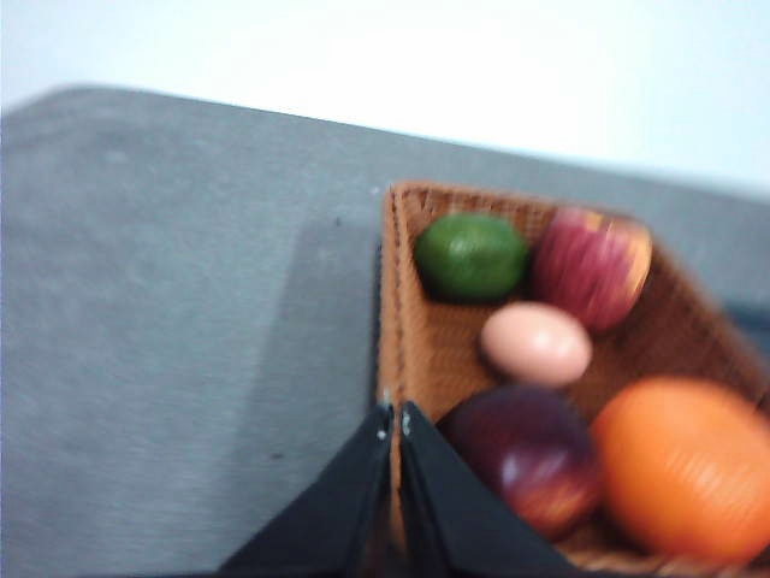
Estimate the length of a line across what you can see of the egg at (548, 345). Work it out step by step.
Actual span ≈ 6.2 cm
Edges: (480, 334), (592, 353)
Span in the image = √((592 - 480)² + (353 - 334)²) = 114 px
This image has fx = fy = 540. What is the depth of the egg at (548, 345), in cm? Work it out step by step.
Distance from the camera = focal length × actual span / span in the image = 540 × 6.2 / 114 = 29.4 cm
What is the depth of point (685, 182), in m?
0.754
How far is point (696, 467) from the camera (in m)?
0.207
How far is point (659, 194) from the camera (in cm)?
69.0
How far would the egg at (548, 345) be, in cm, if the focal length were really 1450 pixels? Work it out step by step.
Distance from the camera = focal length × actual span / span in the image = 1450 × 6.2 / 114 = 78.9 cm
